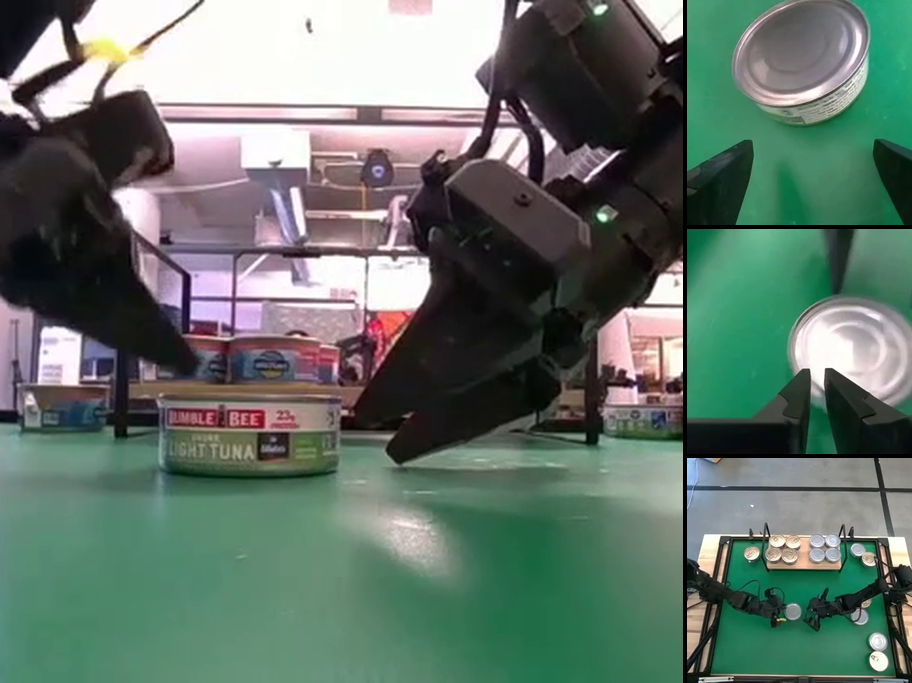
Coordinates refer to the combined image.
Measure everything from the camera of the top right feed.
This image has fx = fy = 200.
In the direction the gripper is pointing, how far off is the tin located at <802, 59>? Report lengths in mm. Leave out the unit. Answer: 15
